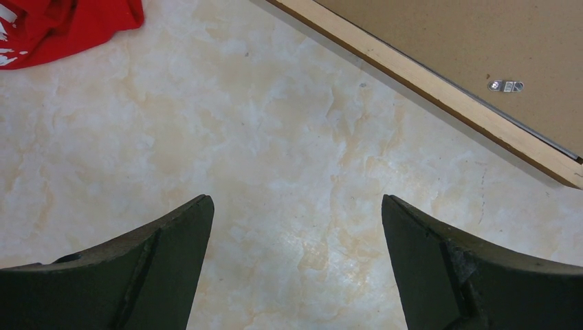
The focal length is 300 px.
1. Identify the one closer to the camera: the point at (8, 98) or the point at (450, 45).
point at (450, 45)
2. Please report the distance between the lens and the small metal clip at (505, 86). In centimeters, please.
23.4
3. Looking at this photo, what's the depth of the point at (140, 229) in centimeters?
10.2
4. The point at (461, 219) — depth in centimeters?
26.5
5. the depth at the point at (310, 282) in centimeters?
29.3
6. From where this photo was taken, how far away is the point at (401, 126) in centimeters?
26.2
